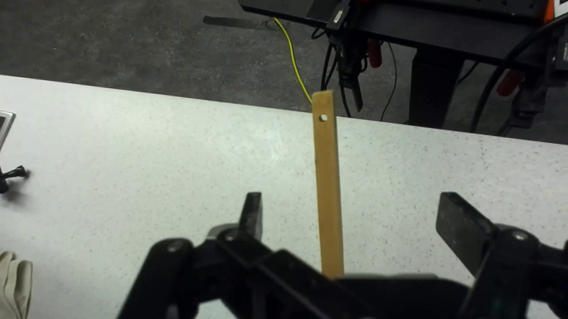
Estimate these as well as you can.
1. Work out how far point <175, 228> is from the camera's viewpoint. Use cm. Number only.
39.1
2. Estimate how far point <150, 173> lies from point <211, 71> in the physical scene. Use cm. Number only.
133.6
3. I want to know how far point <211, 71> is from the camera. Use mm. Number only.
1659
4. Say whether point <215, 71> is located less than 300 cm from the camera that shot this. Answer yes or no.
Yes
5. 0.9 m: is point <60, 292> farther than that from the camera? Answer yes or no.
No
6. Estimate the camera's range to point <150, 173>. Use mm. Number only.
426
